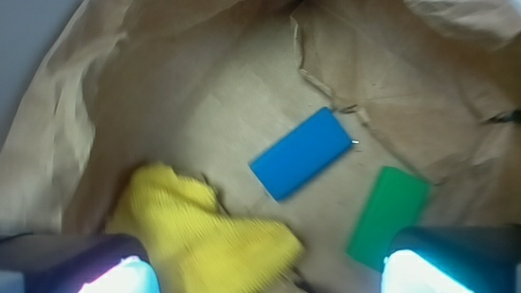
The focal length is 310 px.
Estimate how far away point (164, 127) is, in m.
0.211
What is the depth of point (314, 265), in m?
0.196
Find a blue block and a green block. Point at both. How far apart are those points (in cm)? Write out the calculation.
Blue block: pixel (300, 153), depth ≈ 19.2 cm
Green block: pixel (387, 215), depth ≈ 18.4 cm
Difference across the image ≈ 6.3 cm
Depth difference = 19.2 - 18.4 = 0.8 cm
Total distance = √(difference across the image² + depth difference²) = √(6.3² + 0.8²) = 6.4 cm
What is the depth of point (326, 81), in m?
0.203
